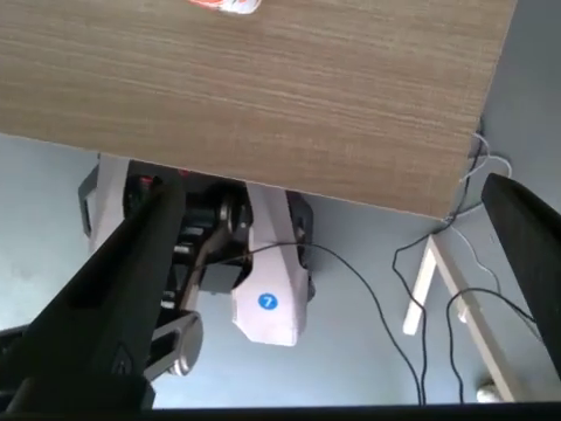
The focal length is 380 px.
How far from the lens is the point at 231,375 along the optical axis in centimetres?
138.8

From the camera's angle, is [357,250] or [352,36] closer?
[352,36]

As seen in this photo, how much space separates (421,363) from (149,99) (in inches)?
49.80

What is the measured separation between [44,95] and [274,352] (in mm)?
1176

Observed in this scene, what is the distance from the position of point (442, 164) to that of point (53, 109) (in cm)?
33.2

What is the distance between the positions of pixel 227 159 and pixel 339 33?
0.440ft

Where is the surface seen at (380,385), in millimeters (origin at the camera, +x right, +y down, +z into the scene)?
(356, 623, 1333)

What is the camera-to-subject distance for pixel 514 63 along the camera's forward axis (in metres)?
0.91

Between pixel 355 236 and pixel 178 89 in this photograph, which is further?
pixel 355 236

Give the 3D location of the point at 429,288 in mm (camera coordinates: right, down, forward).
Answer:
(468, 244, 1167)

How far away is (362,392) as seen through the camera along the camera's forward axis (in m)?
1.35

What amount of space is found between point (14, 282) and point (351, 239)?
1.19 metres

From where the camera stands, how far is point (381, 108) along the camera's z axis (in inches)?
11.60

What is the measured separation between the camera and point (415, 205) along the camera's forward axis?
0.32 metres

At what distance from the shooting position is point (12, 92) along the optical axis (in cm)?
33.6

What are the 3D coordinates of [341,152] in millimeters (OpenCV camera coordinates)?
(51, -48, 311)

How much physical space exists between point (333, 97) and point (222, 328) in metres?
1.15

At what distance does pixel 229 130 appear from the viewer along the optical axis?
319 millimetres

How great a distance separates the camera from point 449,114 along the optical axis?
0.946 feet

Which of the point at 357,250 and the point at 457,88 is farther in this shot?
the point at 357,250

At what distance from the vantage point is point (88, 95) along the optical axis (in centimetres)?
32.7
